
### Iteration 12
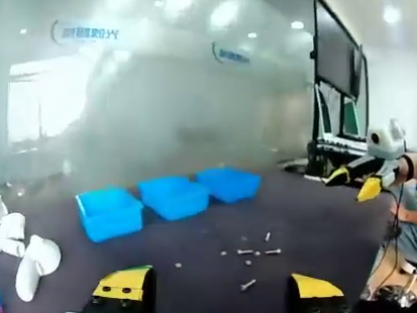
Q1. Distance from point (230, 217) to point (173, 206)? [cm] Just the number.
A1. 12.5

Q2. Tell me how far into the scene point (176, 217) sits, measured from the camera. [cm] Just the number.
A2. 44.5

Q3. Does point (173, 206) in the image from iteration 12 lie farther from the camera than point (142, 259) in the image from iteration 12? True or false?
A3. True

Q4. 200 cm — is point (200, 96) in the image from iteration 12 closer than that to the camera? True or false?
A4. True


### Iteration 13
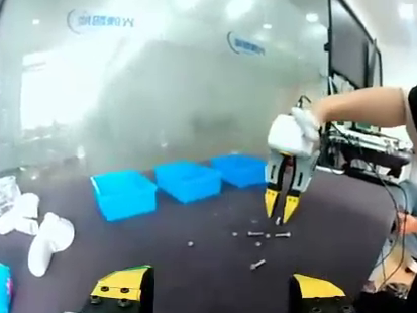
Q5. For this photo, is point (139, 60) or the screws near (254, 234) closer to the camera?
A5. screws near (254, 234)


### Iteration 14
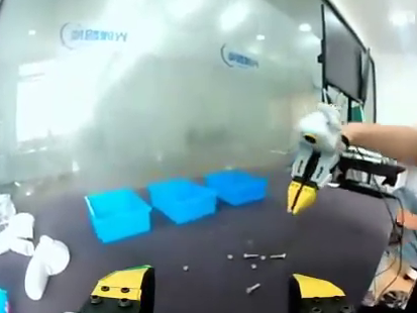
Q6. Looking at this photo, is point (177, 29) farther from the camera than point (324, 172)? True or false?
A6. True

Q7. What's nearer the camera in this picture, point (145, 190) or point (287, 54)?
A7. point (145, 190)

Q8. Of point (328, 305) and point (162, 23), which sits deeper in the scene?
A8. point (162, 23)


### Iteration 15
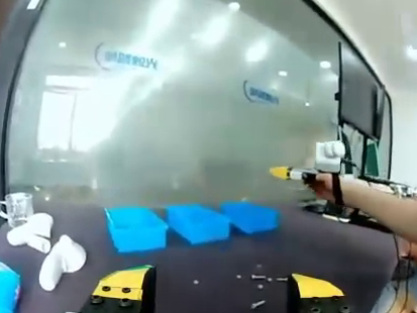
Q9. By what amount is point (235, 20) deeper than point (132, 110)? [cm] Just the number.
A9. 19.4

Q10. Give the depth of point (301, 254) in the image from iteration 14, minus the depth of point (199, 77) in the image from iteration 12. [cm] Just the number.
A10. -51.6


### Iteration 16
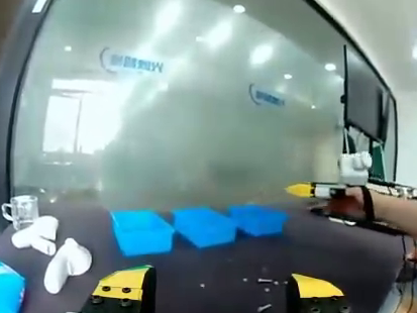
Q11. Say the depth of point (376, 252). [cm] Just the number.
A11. 39.5

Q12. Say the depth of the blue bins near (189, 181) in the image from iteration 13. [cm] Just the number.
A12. 45.7

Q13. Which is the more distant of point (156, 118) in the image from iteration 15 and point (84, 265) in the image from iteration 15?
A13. point (156, 118) in the image from iteration 15

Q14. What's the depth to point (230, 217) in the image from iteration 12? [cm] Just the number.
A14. 45.3

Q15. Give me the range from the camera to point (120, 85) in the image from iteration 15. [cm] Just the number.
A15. 66.9

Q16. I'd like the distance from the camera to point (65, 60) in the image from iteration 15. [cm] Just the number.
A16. 55.5

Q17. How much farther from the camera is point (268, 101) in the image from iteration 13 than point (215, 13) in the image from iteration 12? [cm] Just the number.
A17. 22.2

